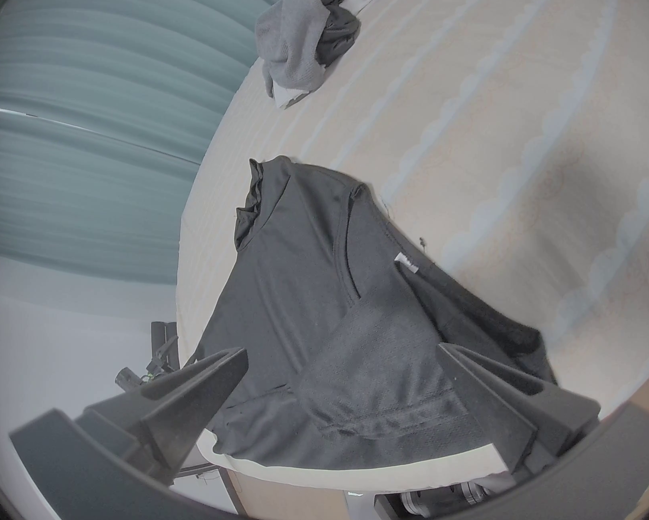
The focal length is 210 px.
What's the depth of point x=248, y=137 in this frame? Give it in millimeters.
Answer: Approximately 472 mm.
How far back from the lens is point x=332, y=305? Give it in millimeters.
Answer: Approximately 189 mm.
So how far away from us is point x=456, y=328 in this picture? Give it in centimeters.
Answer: About 11.1 cm from the camera.
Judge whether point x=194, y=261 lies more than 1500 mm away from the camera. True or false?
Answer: false
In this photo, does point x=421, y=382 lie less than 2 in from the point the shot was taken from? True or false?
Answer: false
